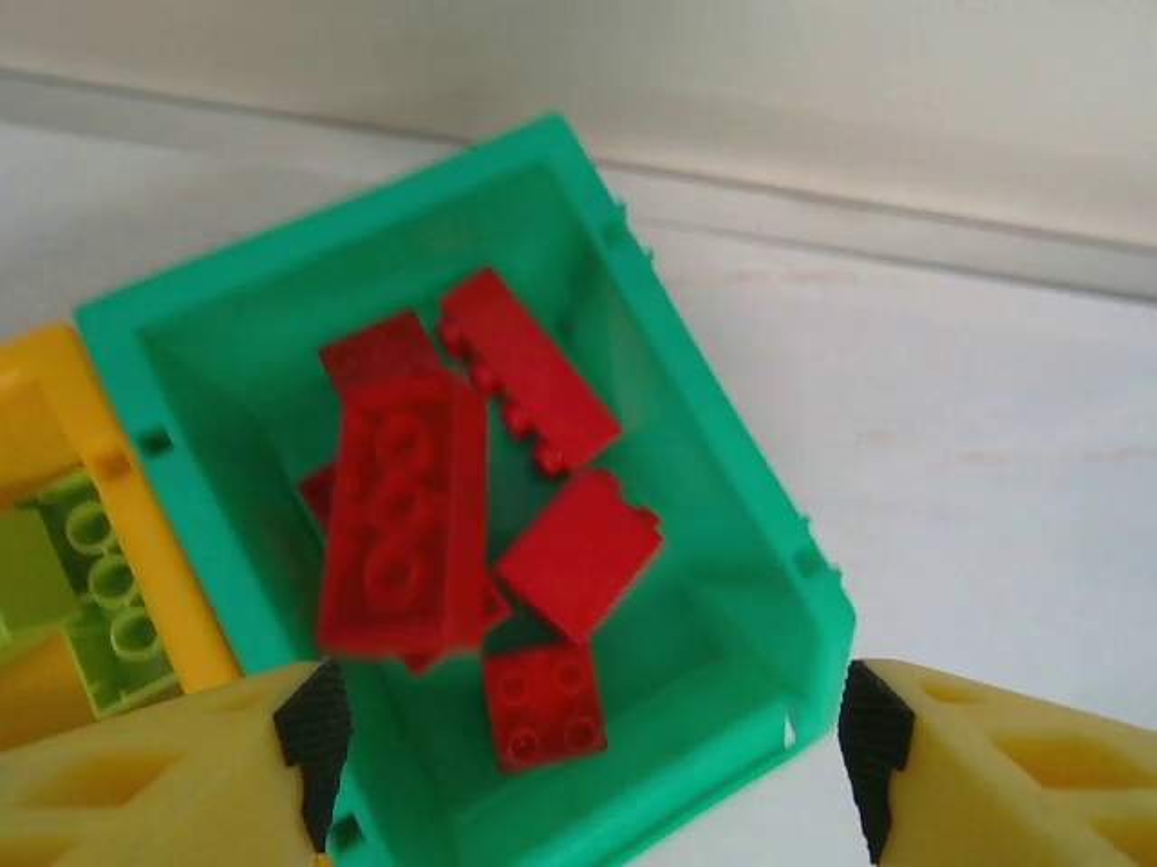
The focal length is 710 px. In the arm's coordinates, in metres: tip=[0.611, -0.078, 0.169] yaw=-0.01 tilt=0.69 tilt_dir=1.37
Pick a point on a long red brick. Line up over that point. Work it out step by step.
Long red brick: at (407, 515)
Going straight down, the gripper lands at: (529, 643)
Error right in the picture ≈ -0.031 m
Error up in the picture ≈ 0.032 m
Picture right, in the arm's axes = (cos(yaw), sin(yaw)) = (cos(-0.01), sin(-0.01)) = (1.000, -0.010)
Picture up, in the arm's axes = (-sin(yaw), cos(yaw)) = (0.010, 1.000)
Move = error right × picture right + error up × picture up = -0.031 × (1.000, -0.010) + 0.032 × (0.010, 1.000) = (-0.031, 0.032) m
New position = tip + move = (0.611, -0.078) + (-0.031, 0.032) = (0.580, -0.046) m
Length of the move = √((-0.031)² + 0.032²) = 0.045 m
Lined up to begin with (within 0.02 m)? 0.045 ≥ 0.02, so no
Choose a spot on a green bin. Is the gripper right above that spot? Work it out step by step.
Green bin: at (326, 214)
Going straight down, the gripper lands at: (529, 643)
Error right in the picture ≈ -0.050 m
Error up in the picture ≈ 0.098 m
Picture right, in the arm's axes = (cos(yaw), sin(yaw)) = (cos(-0.01), sin(-0.01)) = (1.000, -0.010)
Picture up, in the arm's axes = (-sin(yaw), cos(yaw)) = (0.010, 1.000)
Move = error right × picture right + error up × picture up = -0.050 × (1.000, -0.010) + 0.098 × (0.010, 1.000) = (-0.049, 0.099) m
New position = tip + move = (0.611, -0.078) + (-0.049, 0.099) = (0.562, 0.021) m
Length of the move = √((-0.049)² + 0.099²) = 0.110 m
Lined up (within 0.02 m)? 0.110 ≥ 0.02, so no
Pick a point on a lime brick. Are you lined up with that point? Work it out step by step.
Lime brick: at (109, 578)
Going straight down, the gripper lands at: (529, 643)
Error right in the picture ≈ -0.114 m
Error up in the picture ≈ 0.018 m
Picture right, in the arm's axes = (cos(yaw), sin(yaw)) = (cos(-0.01), sin(-0.01)) = (1.000, -0.010)
Picture up, in the arm's axes = (-sin(yaw), cos(yaw)) = (0.010, 1.000)
Move = error right × picture right + error up × picture up = -0.114 × (1.000, -0.010) + 0.018 × (0.010, 1.000) = (-0.114, 0.019) m
New position = tip + move = (0.611, -0.078) + (-0.114, 0.019) = (0.497, -0.059) m
Length of the move = √((-0.114)² + 0.019²) = 0.116 m
Lined up (within 0.02 m)? 0.116 ≥ 0.02, so no
